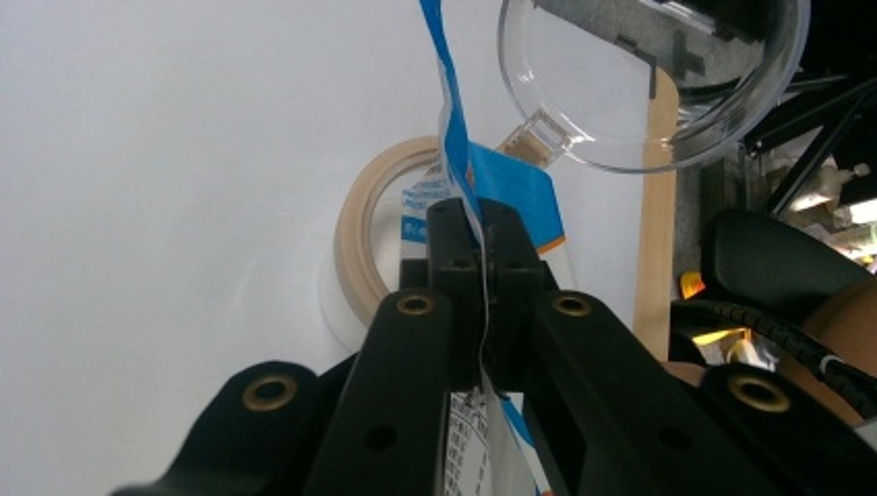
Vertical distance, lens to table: 229 mm
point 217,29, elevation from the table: 0 mm
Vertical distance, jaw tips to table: 131 mm
